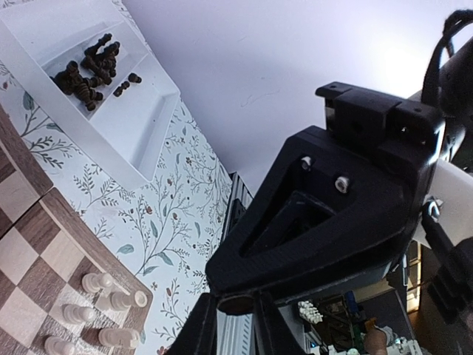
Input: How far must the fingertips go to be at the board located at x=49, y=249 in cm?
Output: 14.8 cm from the fingertips.
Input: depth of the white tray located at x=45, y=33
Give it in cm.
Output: Depth: 22.5 cm.
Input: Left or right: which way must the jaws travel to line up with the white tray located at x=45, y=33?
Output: From what I can see, left.
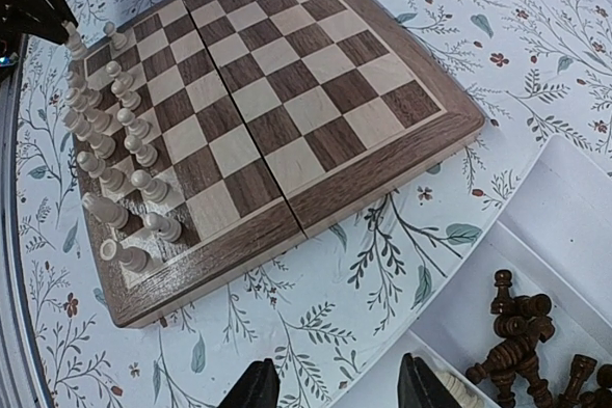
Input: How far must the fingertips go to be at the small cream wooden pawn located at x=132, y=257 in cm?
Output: 16.1 cm from the fingertips.
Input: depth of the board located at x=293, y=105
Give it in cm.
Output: Depth: 23.5 cm.
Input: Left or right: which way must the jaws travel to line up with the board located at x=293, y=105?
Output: From what I can see, left.
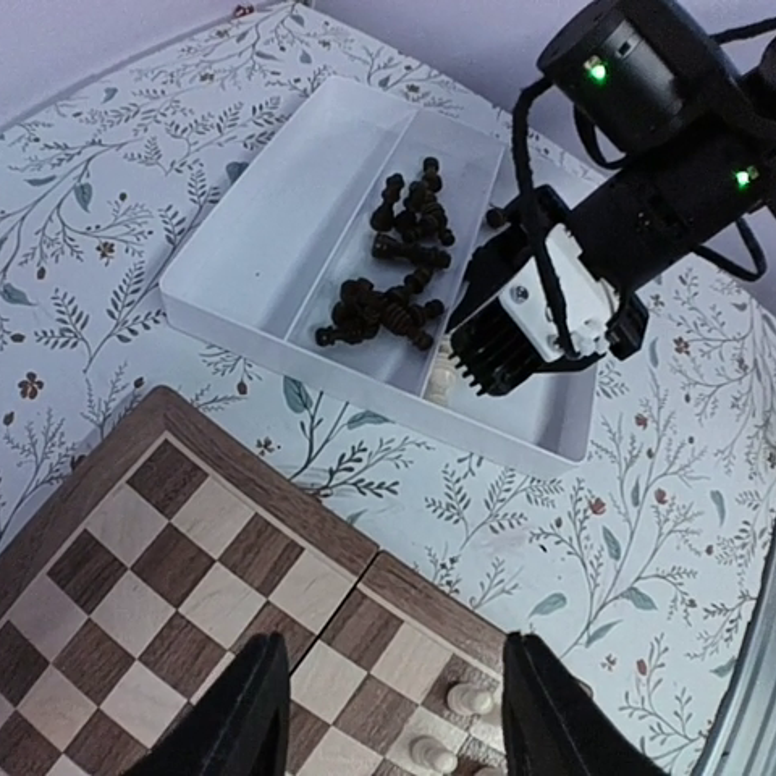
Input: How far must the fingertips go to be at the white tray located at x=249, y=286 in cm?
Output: 28.5 cm from the fingertips.
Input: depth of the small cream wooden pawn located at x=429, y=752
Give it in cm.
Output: Depth: 21.8 cm.
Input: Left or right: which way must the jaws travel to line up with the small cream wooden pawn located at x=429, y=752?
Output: From what I can see, right.
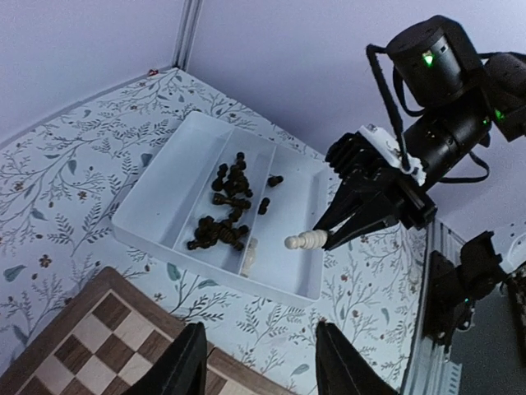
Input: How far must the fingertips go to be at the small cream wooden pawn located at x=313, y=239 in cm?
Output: 15.6 cm from the fingertips.
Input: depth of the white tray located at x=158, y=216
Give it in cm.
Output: Depth: 35.3 cm.
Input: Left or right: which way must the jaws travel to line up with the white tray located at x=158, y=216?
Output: From what I can see, left.
